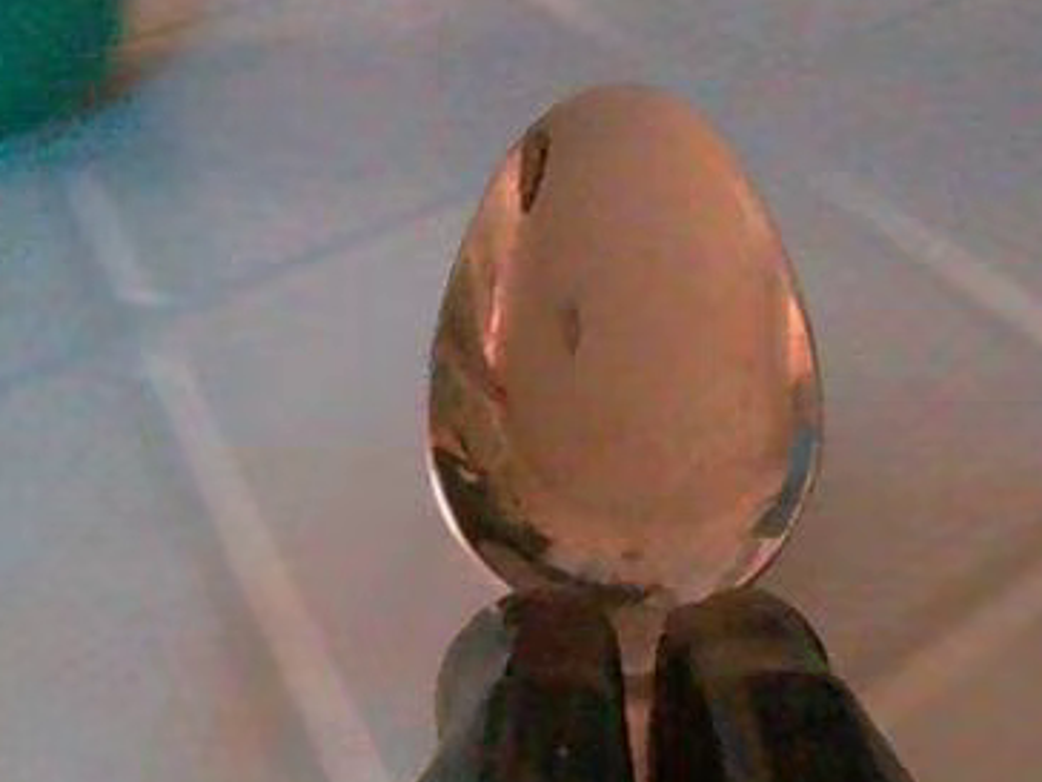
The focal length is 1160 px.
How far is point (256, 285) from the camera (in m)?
0.177
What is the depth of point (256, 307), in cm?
17.2
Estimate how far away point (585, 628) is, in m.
0.089
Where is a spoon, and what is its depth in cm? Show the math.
Location: (628, 353)
Opposite edges: (607, 588), (655, 92)
Span in pixels = sqrt((655 - 607)**2 + (588 - 92)**2) = 498 px
Physical span ~ 5.4 cm
Distance from the camera = focal length * physical span / span in pixels = 1160 * 5.4 / 498 = 12.6 cm
